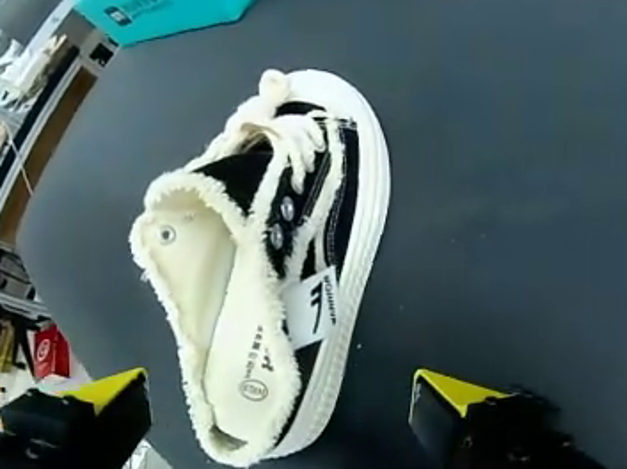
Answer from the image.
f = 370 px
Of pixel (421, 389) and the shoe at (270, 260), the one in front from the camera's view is pixel (421, 389).
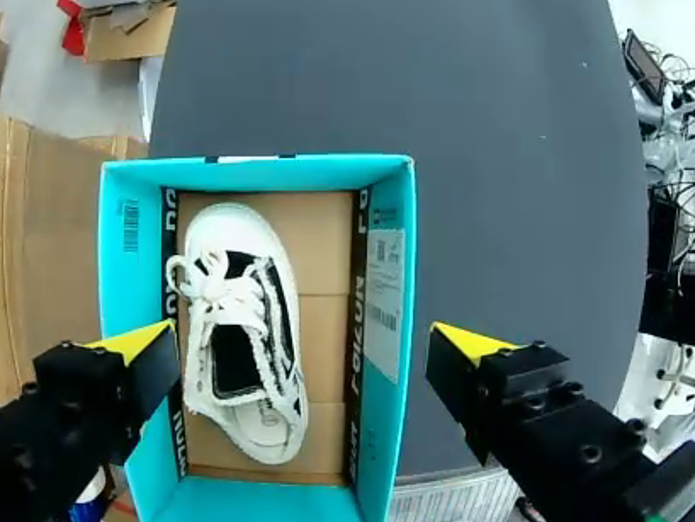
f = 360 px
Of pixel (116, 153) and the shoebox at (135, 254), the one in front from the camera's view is the shoebox at (135, 254).
